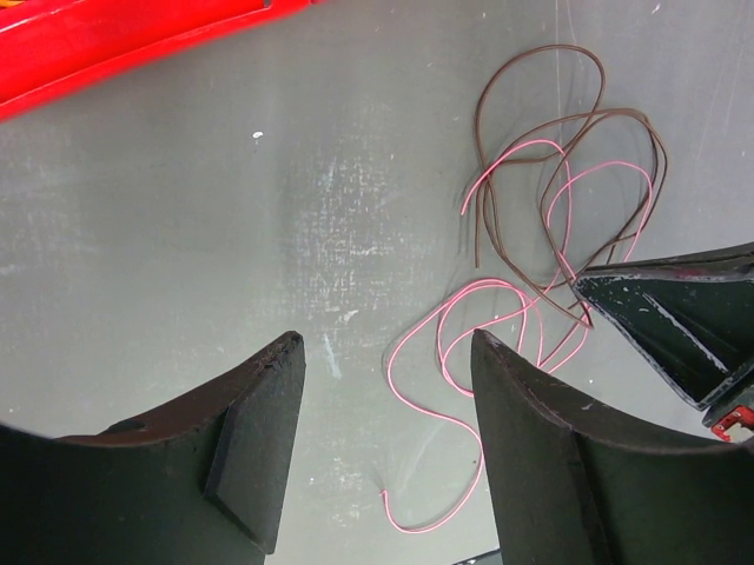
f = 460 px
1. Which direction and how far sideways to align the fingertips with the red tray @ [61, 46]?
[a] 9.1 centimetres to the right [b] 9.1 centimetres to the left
[b] 9.1 centimetres to the left
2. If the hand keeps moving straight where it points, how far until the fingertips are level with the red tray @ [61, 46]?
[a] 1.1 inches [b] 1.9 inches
[b] 1.9 inches
